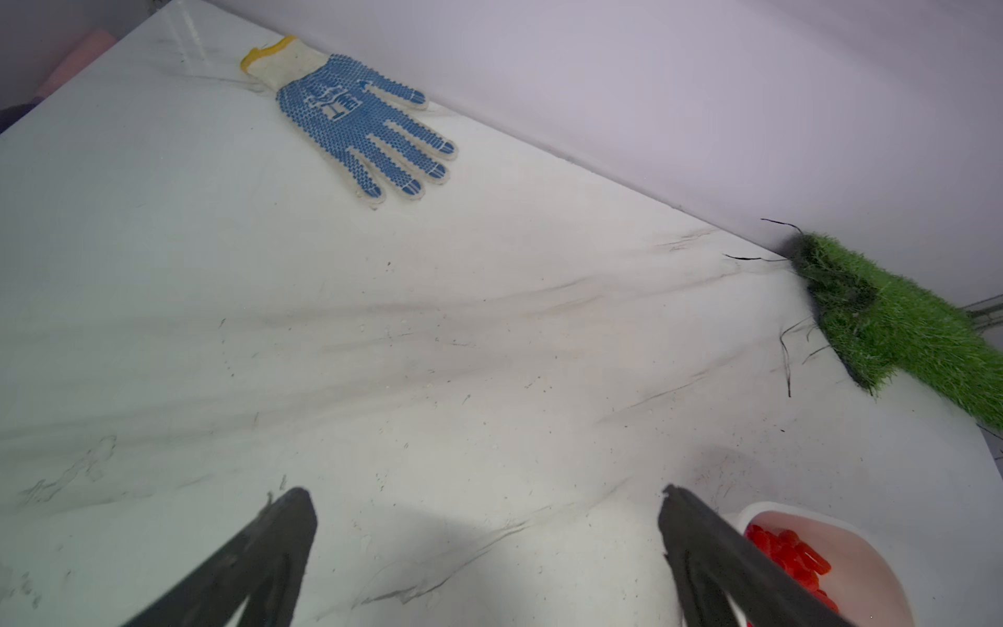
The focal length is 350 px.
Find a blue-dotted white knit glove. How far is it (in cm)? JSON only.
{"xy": [336, 94], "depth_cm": 37.3}
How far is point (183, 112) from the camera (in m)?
0.320
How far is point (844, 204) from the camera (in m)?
0.465
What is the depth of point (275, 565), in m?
0.077
